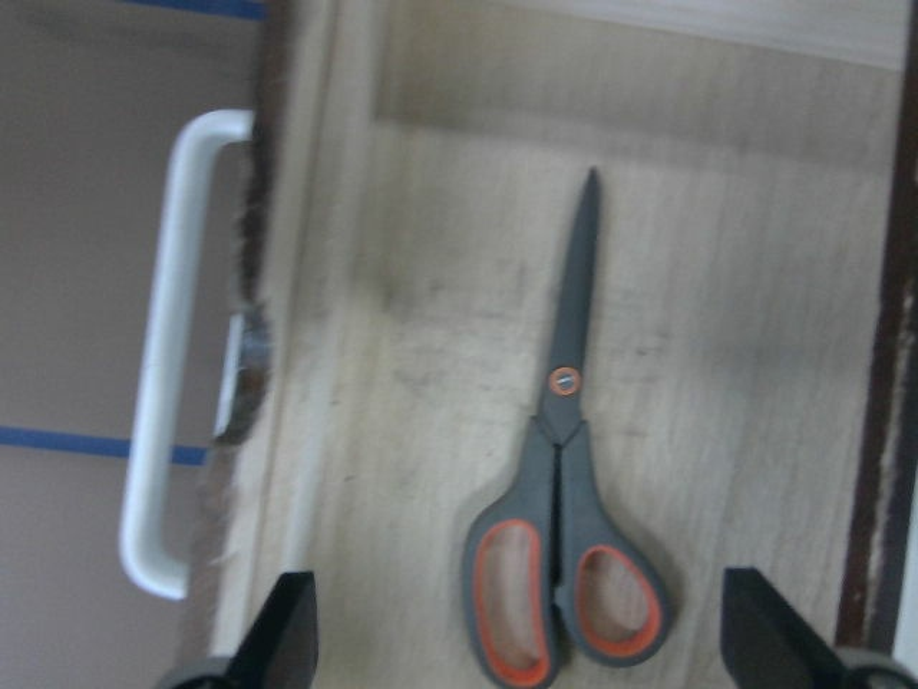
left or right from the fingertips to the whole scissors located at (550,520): Right.
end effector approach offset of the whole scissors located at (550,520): 3.5 inches.
